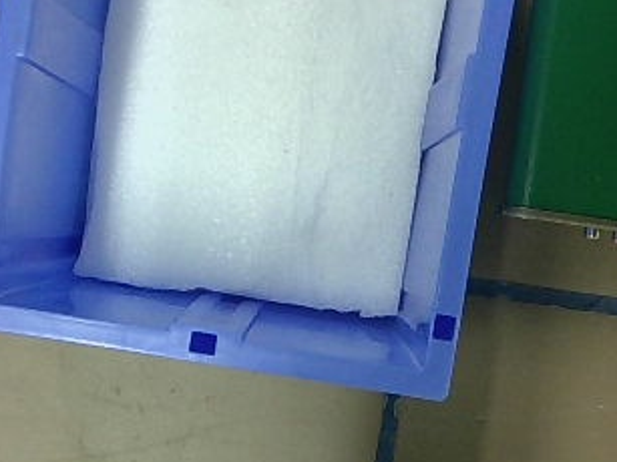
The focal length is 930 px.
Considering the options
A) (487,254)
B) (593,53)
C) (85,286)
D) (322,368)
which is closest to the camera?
(322,368)

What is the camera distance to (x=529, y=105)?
442 millimetres

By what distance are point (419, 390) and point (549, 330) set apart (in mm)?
169

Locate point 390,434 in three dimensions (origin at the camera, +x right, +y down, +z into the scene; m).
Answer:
(0.046, 0.113, 0.513)

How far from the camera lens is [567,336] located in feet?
1.681

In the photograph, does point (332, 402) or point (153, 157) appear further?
point (332, 402)

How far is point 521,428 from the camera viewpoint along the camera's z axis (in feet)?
1.683

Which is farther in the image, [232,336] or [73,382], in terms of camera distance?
[73,382]

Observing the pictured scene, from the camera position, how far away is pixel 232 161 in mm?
479

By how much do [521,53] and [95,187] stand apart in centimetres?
23.1

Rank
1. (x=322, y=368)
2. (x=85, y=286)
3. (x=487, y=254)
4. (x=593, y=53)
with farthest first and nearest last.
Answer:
(x=487, y=254) > (x=85, y=286) > (x=593, y=53) > (x=322, y=368)

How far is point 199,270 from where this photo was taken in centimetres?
47.9

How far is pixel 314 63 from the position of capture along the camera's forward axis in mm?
478

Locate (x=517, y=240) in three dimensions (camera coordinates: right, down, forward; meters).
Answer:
(0.115, 0.005, 0.511)

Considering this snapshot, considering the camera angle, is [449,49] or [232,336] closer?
[232,336]

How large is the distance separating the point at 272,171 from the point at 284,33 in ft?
0.231

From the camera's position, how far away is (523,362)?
0.512 m

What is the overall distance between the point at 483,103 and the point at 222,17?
16.5 centimetres

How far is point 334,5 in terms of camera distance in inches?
18.82

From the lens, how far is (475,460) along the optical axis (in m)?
0.513

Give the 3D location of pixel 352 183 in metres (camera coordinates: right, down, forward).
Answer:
(0.023, -0.024, 0.479)

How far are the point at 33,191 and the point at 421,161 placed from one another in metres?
0.191

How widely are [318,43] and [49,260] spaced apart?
0.565 ft
